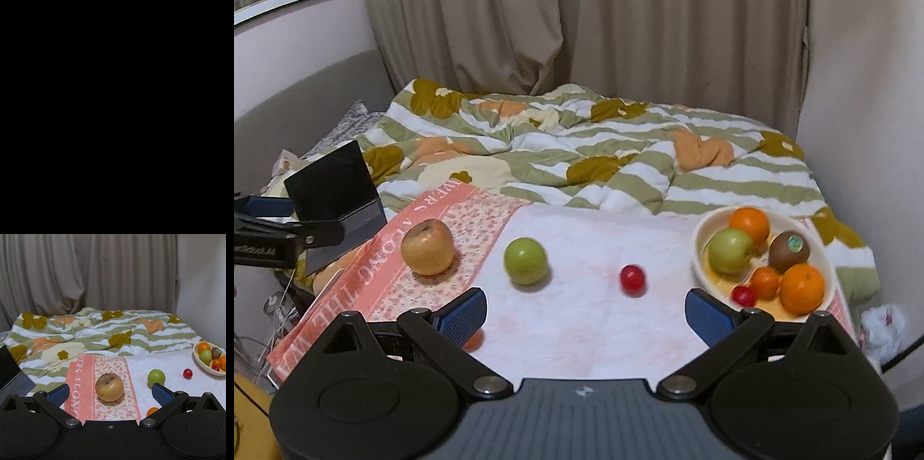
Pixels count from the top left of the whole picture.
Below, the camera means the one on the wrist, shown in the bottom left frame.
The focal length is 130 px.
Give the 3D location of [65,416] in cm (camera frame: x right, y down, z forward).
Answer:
(-2.8, 4.0, 6.4)

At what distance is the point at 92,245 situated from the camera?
100.4cm

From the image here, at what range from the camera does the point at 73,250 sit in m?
0.96

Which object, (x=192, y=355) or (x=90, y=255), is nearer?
(x=192, y=355)

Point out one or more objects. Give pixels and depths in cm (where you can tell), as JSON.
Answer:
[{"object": "pink flowered cloth", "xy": [110, 363], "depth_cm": 44.4}, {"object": "striped quilt", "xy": [103, 333], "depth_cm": 95.4}, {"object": "brownish apple", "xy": [109, 387], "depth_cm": 29.0}, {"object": "small orange fruit", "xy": [152, 411]}]

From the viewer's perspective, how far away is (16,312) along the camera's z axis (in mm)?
1211

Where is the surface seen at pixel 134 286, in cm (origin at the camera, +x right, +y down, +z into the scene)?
(25.2, -70.5, 137.5)

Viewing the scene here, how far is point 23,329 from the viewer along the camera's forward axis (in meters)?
0.90

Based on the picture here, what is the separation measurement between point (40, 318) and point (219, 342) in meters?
1.55

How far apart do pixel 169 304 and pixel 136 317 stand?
66.5 cm

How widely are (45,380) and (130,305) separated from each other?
49.43 inches

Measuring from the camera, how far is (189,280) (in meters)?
1.08

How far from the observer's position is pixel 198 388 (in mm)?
327

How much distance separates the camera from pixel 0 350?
0.56 m

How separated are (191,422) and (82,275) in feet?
4.74

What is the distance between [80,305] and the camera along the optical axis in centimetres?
138.5

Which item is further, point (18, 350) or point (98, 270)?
point (98, 270)

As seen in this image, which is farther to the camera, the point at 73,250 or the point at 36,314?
the point at 36,314
